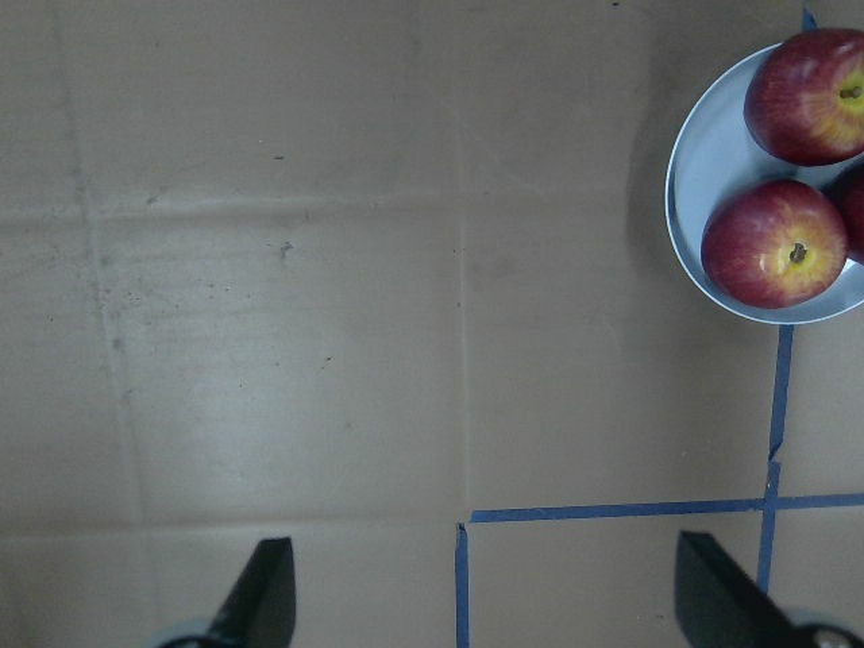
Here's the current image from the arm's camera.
In the left-right direction, how far is the apple @ (775, 242) from the fingers? Tell me briefly. -> Should be 7.3 inches to the right.
Work out whether, in its camera frame, the gripper shifts up or down to point straight at the apple @ (775, 242). Tell me briefly. -> Direction: up.
Move the end effector until it points at the plate @ (716, 161) — how far in each direction, sideways and vertical? Reply in plain English. -> 6.8 inches to the right and 5.5 inches up to line up with the plate @ (716, 161).
